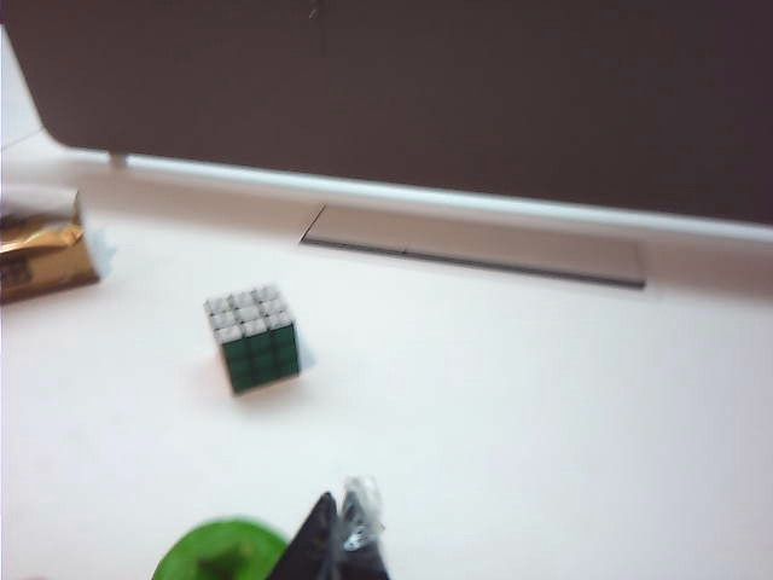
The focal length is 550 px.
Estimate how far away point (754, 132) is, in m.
0.561
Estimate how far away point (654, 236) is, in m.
0.639
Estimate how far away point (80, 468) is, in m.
0.382
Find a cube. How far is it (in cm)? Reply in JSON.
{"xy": [255, 340], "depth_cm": 41.5}
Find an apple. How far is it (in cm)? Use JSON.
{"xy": [224, 557], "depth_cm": 26.3}
